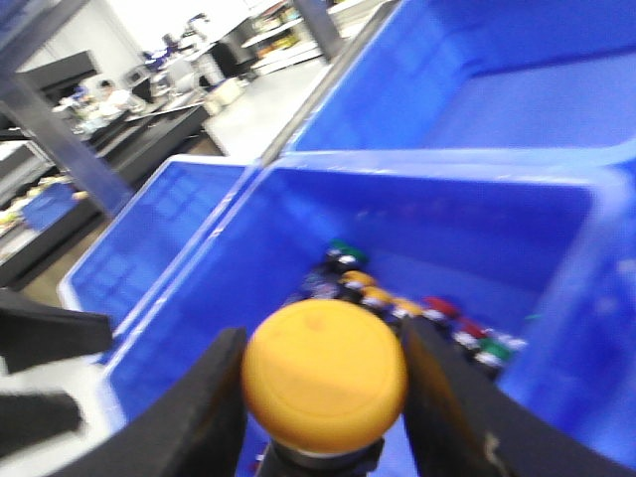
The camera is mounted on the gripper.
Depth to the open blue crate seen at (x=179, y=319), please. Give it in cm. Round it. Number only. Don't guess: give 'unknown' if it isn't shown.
56

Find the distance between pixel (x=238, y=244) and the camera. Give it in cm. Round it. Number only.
59

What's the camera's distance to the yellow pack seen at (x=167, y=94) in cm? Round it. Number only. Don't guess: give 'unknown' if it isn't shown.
unknown

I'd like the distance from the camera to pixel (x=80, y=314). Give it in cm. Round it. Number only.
27

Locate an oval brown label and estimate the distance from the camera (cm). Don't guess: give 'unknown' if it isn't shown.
unknown

